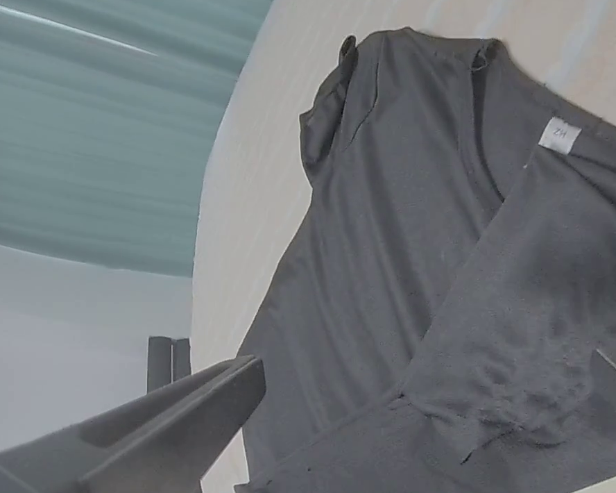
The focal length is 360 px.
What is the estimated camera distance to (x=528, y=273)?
0.150 meters

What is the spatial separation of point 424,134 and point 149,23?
1.693 meters

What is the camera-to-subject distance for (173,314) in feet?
8.601

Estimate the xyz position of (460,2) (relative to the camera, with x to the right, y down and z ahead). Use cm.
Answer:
(11.0, -19.0, 22.0)

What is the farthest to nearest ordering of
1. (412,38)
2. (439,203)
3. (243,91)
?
(243,91), (412,38), (439,203)

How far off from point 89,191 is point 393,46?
7.444 ft

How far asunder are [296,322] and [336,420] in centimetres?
12.4

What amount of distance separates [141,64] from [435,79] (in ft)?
5.785

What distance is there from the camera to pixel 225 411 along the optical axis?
88 mm

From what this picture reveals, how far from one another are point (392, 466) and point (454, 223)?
173mm

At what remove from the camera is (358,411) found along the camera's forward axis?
27.7cm

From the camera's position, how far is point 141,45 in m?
1.497

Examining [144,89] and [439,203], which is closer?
[439,203]

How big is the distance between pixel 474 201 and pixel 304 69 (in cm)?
46.1

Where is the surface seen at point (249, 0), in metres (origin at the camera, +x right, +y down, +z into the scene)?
(-0.319, -1.050, 1.390)

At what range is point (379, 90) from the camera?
29.8 centimetres

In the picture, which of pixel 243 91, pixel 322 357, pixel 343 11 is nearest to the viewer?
pixel 322 357

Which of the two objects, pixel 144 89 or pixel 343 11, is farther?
pixel 144 89

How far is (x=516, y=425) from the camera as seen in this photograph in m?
0.147

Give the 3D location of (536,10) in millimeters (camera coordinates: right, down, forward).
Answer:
(132, -142, 155)

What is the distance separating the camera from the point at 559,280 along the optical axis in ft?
0.441

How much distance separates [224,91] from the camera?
1734 mm

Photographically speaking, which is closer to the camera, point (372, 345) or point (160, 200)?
point (372, 345)
